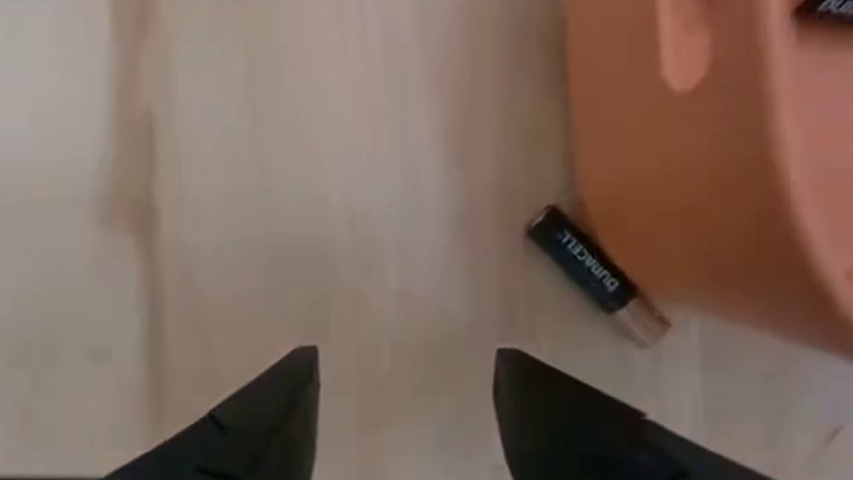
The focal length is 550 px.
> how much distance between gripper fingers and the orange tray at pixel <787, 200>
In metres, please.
0.066 metres.
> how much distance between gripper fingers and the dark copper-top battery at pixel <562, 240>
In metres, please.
0.053 metres.
